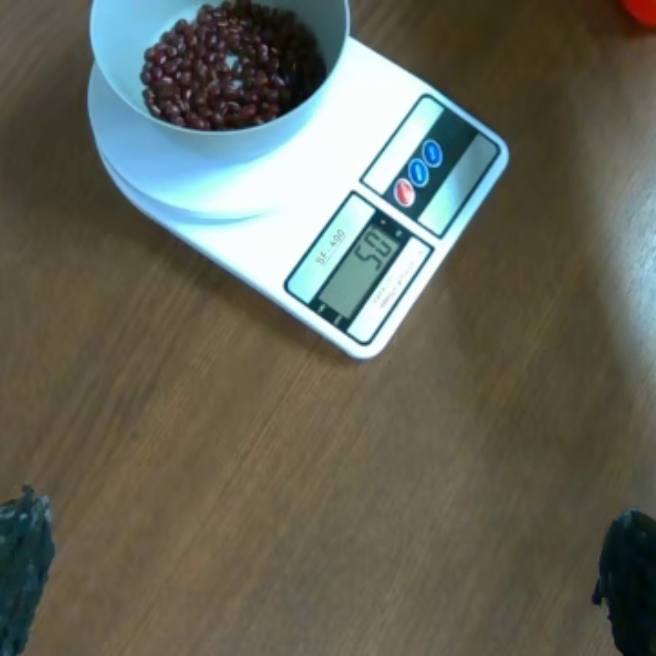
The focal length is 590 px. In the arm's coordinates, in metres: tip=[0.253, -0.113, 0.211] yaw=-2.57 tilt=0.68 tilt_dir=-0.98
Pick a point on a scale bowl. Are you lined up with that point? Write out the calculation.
Scale bowl: pixel (126, 37)
Spot straight below the gripper: (339, 489)
Error right in the picture: about -0.108 m
Error up in the picture: about 0.218 m
Picture right, in the arm's axes = (cos(yaw), sin(yaw)) = (cos(-2.57), sin(-2.57)) = (-0.841, -0.541)
Picture up, in the arm's axes = (-sin(yaw), cos(yaw)) = (0.541, -0.841)
Move = error right * picture right + error up * picture up = -0.108 * (-0.841, -0.541) + 0.218 * (0.541, -0.841) = (0.209, -0.125) m
Goal = tip + move = (0.253, -0.113) + (0.209, -0.125) = (0.462, -0.238) m
Length of the move = sqrt(0.209^2 + (-0.125)^2) = 0.244 m
Lined up (within 0.02 m)? 0.244 >= 0.02, so no
